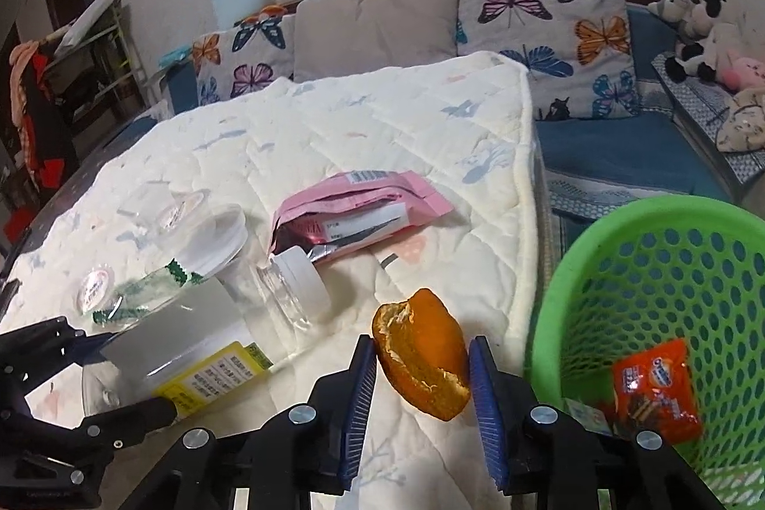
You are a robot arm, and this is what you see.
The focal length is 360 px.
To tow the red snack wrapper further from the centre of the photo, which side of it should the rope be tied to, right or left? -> right
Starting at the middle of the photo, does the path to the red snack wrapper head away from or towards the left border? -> away from
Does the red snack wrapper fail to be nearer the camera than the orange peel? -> yes
